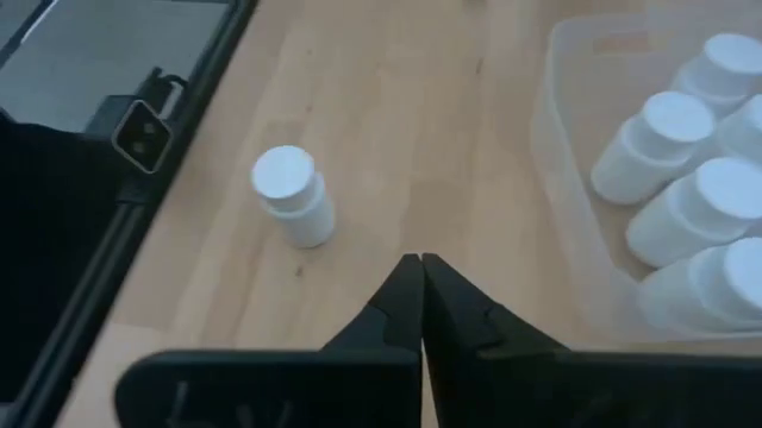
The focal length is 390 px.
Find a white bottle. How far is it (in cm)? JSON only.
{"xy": [287, 182], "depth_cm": 21.2}
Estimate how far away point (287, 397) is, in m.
0.035
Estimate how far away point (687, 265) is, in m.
0.200
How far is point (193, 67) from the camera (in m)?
0.353
